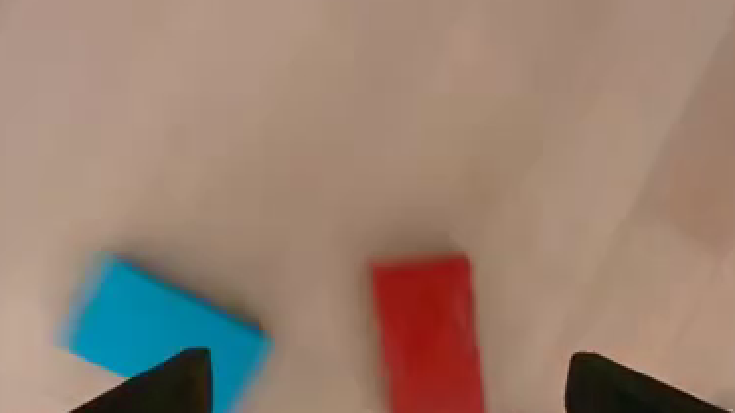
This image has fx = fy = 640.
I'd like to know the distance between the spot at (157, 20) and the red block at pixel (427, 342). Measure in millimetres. 149 millimetres
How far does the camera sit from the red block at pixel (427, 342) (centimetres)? 23 centimetres
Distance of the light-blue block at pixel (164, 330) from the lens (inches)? 8 inches
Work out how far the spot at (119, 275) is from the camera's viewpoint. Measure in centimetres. 21 centimetres
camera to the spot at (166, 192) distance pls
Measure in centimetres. 23 centimetres
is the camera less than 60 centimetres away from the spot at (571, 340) yes
